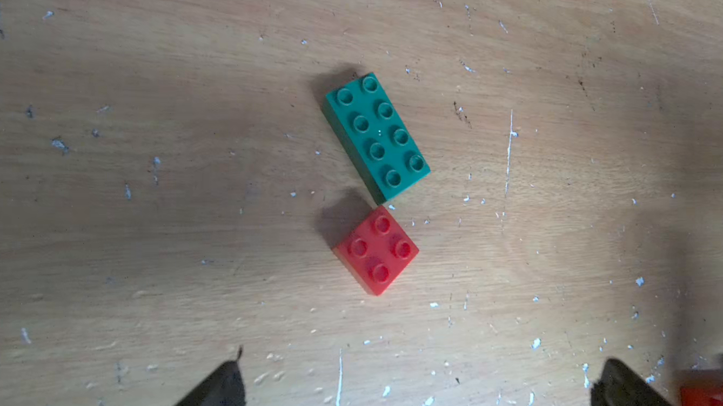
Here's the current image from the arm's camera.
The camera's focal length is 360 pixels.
Query: If pixel rows were numbered from the bottom of the photo upward, which of the red square brick @ <376, 248> or the teal long brick @ <376, 136> would sit on a lower-numbered row?
Result: The red square brick
Query: If the photo were rotated 90 degrees clockwise, which would be further left: the teal long brick @ <376, 136> or the red square brick @ <376, 248>?
Result: The red square brick
